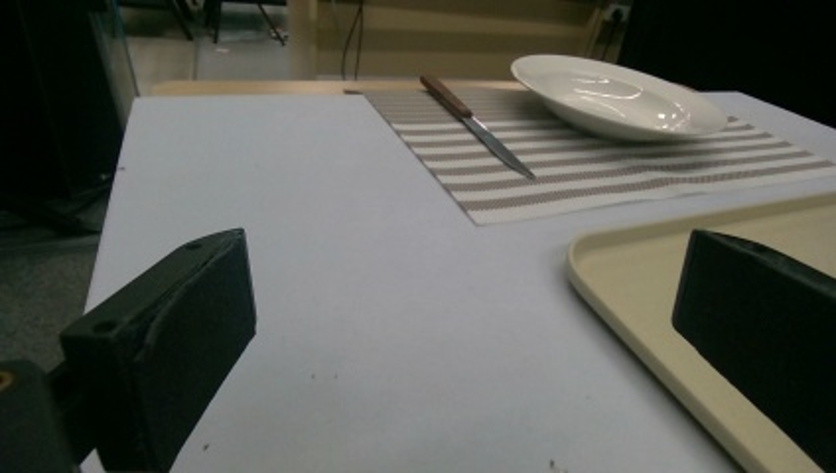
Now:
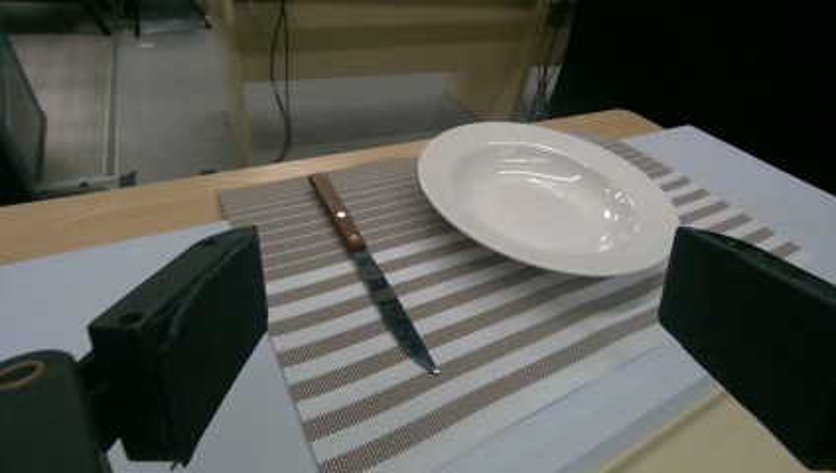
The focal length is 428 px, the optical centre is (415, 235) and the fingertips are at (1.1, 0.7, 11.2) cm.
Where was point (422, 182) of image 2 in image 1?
[518, 77]
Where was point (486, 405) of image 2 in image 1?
[573, 197]
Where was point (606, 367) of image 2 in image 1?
[666, 195]
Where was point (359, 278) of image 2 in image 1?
[469, 131]
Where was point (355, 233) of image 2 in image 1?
[464, 106]
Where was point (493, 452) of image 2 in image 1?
[582, 217]
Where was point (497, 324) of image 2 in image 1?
[577, 165]
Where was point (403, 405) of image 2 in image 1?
[513, 188]
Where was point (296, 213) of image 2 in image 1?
[414, 97]
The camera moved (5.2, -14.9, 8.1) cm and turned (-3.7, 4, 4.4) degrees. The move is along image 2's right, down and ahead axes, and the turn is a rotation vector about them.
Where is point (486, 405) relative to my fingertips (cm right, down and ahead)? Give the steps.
In image 1: (573, 197)
Lens distortion: small
Without the rotation = (573, 197) rotated by (3.7, -4, -4.4) degrees = (537, 159)
Disparity in y = 159 - 405 = -246 px
Pixels from centre = 159 - 235 = -76 px
Depth = (focal length · move down - pixels from centre · move ahead) / disparity = (428 · (-14.9) - (-76) · 8.1) / (-246) = (-6377.2 - (-615.6)) / (-246) = -5761.6 / (-246) = 23.4 cm
Right of the camera = (x - centre x) · depth / focal length = (486 - 415) · 23.4 / 428 = 3.9 cm
Down from the camera = (y - centre y) · depth / focal length = (405 - 235) · 23.4 / 428 = 9.3 cm
Offset = (right, down, depth) - fingertips = (3.9, 9.3, 23.4) - (1.1, 0.7, 11.2) = (2.8, 8.6, 12.2) cm
If I closed now, would that point be between the fingertips? no
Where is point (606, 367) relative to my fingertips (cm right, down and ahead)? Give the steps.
In image 1: (666, 195)
Lens distortion: small
Without the rotation = (666, 195) rotated by (3.7, -4, -4.4) degrees = (625, 151)
Disparity in y = 151 - 367 = -216 px
Pixels from centre = 151 - 235 = -84 px
Depth = (focal length · move down - pixels from centre · move ahead) / disparity = (428 · (-14.9) - (-84) · 8.1) / (-216) = (-6377.2 - (-680.4)) / (-216) = -5696.8 / (-216) = 26.4 cm
Right of the camera = (x - centre x) · depth / focal length = (606 - 415) · 26.4 / 428 = 11.8 cm
Down from the camera = (y - centre y) · depth / focal length = (367 - 235) · 26.4 / 428 = 8.1 cm
Offset = (right, down, depth) - fingertips = (11.8, 8.1, 26.4) - (1.1, 0.7, 11.2) = (10.7, 7.4, 15.2) cm
If I closed now, would that point be between the fingertips? no
